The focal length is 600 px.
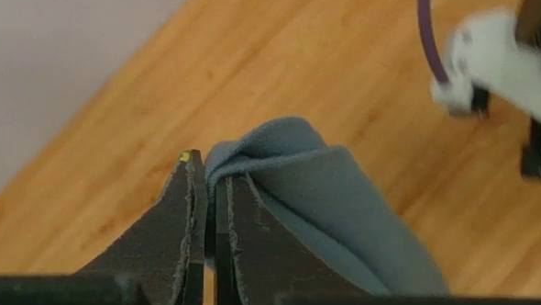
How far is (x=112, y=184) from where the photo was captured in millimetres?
624

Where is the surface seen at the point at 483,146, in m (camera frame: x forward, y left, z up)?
(0.540, -0.184, 0.007)

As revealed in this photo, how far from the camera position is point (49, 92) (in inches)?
24.13

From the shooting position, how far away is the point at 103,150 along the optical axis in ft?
2.10

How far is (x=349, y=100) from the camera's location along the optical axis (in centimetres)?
58.6

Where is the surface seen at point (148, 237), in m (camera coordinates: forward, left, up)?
(0.092, 0.019, -0.013)

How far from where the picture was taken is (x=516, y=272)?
0.50 metres

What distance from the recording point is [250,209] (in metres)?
0.11

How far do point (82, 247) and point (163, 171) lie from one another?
11.3 cm

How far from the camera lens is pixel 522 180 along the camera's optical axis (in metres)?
0.52

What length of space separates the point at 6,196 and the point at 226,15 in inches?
12.60

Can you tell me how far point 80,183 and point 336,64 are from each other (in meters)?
0.30

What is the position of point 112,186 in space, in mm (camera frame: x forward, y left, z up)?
(622, 168, -36)

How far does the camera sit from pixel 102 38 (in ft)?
2.03

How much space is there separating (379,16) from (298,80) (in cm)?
10.5

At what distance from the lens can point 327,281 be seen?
79 millimetres

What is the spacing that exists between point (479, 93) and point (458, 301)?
1.163 ft

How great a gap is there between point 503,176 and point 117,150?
37.8 cm
